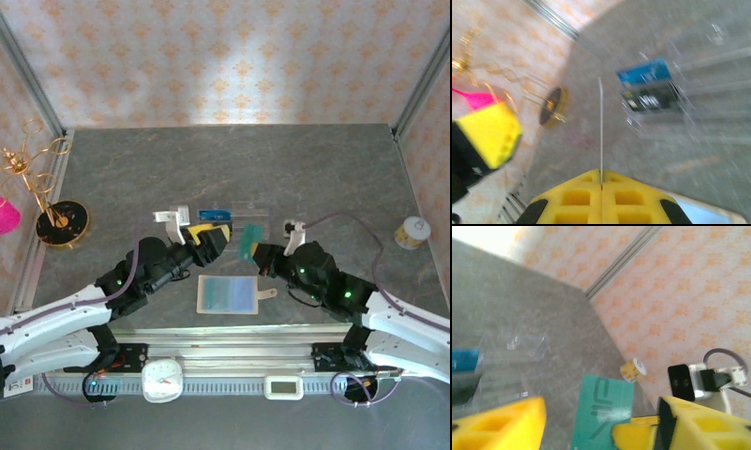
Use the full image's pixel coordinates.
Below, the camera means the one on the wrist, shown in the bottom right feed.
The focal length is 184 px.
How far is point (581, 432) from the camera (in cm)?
16.5
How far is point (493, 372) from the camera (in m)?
0.322
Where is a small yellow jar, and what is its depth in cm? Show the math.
Location: (633, 369)
Endpoints: (627, 361), (638, 379)
Size in pixels = √((638 − 627)² + (379 − 361)²) = 21 px
Real size ≈ 7.0 cm
Distance from the camera = focal length × real size / size in pixels = 184 × 7.0 / 21 = 61.3 cm
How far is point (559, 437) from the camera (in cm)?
33.7
